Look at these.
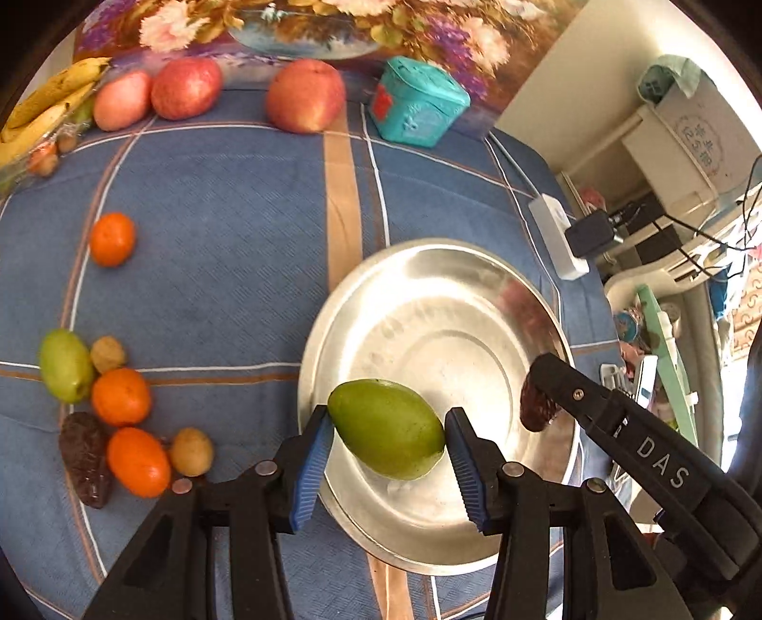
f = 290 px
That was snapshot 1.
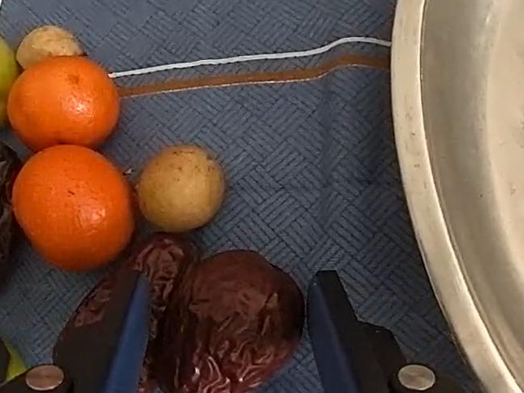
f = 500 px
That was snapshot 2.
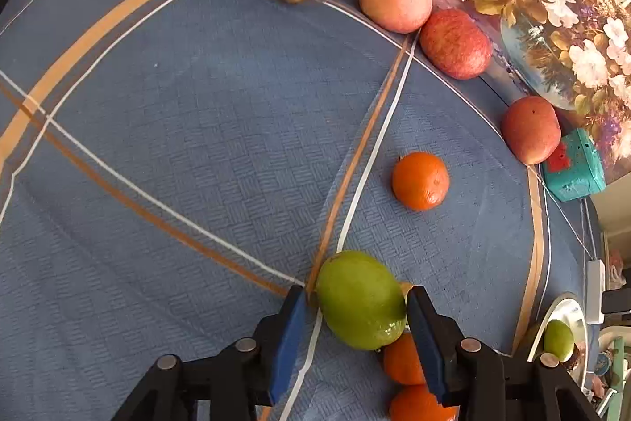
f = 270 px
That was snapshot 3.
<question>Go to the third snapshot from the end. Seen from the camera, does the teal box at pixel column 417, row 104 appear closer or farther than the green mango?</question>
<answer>farther</answer>
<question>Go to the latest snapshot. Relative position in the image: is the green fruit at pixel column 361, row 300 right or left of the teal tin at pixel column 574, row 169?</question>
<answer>left</answer>
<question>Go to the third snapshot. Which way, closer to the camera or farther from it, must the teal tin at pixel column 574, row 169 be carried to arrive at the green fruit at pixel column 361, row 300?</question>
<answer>closer</answer>
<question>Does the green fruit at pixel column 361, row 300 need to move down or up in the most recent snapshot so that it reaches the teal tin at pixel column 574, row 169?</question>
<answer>up</answer>
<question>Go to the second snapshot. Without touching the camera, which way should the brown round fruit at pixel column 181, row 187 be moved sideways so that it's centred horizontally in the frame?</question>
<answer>right</answer>
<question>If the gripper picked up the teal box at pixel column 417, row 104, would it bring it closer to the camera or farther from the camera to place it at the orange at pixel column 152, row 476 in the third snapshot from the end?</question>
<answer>closer</answer>
